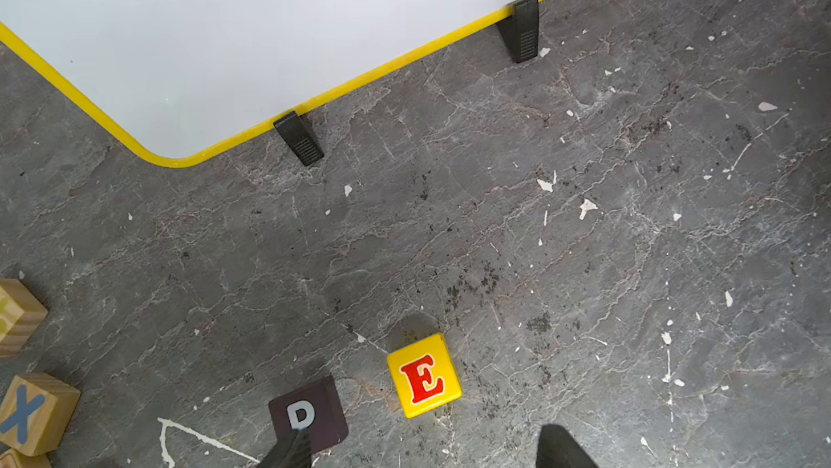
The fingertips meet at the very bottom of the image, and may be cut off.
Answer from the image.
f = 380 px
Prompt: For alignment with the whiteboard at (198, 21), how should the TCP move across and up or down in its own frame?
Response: 9.7 cm to the left, then 9.1 cm up

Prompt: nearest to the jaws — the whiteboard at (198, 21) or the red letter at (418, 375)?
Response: The red letter

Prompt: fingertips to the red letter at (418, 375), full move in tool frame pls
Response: 0.2 cm to the left, then 4.9 cm down, then 7.3 cm forward

